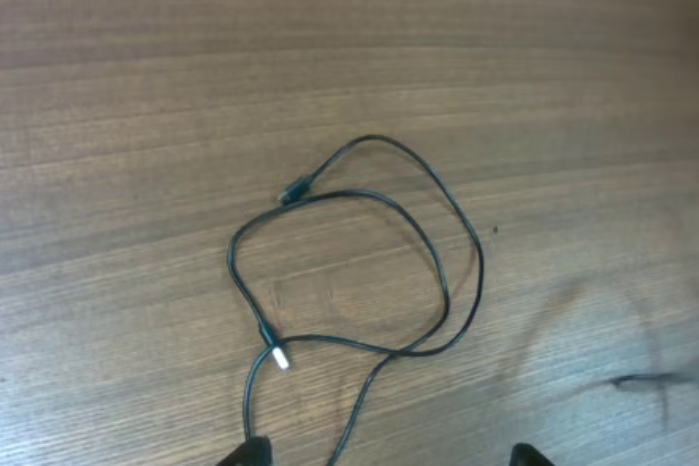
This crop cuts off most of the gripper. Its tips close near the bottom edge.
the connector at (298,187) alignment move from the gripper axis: Left: 2.8 inches and down: 1.1 inches.
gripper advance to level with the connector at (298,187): 11.3 inches.
